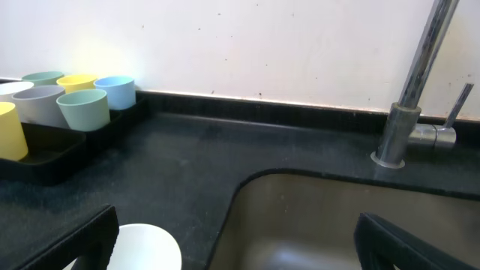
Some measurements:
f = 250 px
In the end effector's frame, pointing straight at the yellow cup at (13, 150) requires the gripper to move down.
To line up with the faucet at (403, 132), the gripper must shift right.
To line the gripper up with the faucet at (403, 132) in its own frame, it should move 23.0 cm right and 8.5 cm down.
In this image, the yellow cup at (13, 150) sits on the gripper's left.
